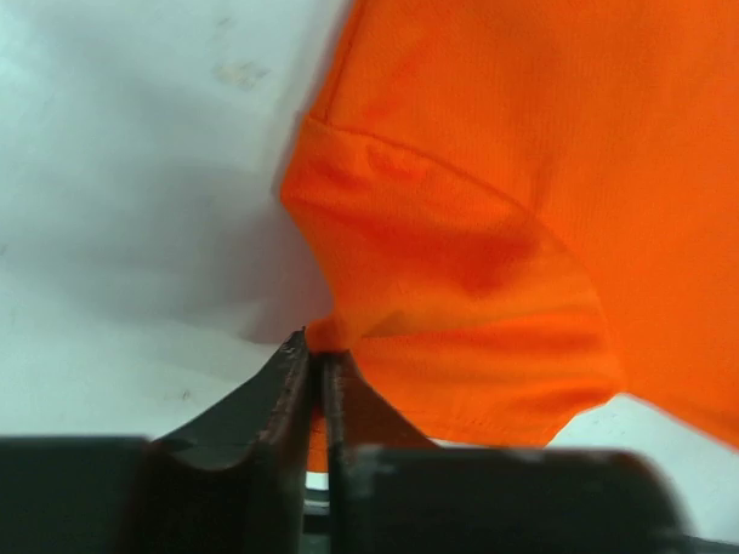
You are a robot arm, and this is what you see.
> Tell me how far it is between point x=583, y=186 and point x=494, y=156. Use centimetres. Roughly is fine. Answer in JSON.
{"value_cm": 4}
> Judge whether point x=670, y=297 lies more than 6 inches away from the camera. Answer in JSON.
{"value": true}
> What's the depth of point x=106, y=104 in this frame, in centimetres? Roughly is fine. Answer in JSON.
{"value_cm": 12}
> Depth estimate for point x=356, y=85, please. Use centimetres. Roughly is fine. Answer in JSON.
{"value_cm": 13}
